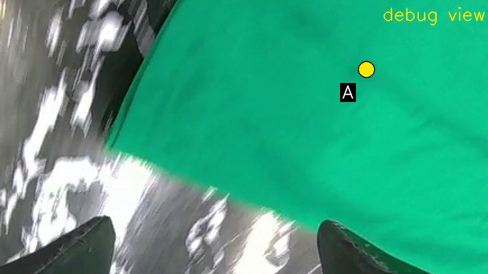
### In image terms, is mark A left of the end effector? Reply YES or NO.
NO

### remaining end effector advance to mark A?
Moving straight along its axis, the tool tip reaches the level of mark A after 14.3cm.

